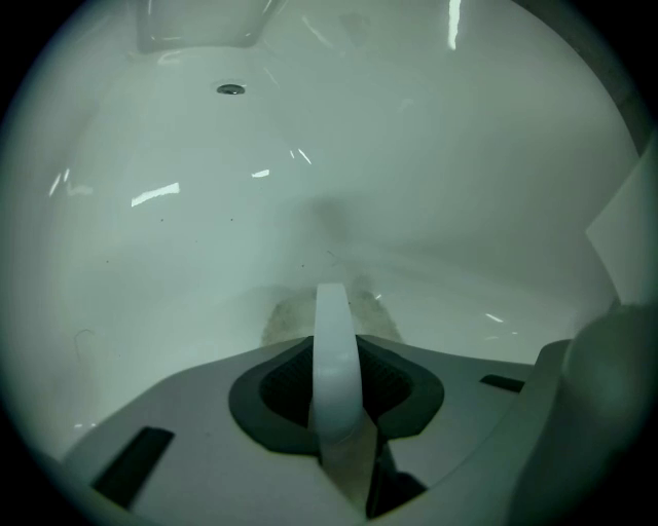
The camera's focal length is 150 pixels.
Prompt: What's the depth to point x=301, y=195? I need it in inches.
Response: I'd estimate 8.0 inches.

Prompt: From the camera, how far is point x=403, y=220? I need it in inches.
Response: It's 7.8 inches away.

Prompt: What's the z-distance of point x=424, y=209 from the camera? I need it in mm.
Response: About 198 millimetres from the camera.

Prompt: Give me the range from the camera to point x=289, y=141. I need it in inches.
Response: Looks like 8.2 inches.

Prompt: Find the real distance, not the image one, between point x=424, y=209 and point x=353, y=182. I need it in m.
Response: approx 0.109 metres

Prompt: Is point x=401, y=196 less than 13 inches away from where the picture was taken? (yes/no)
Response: Yes.

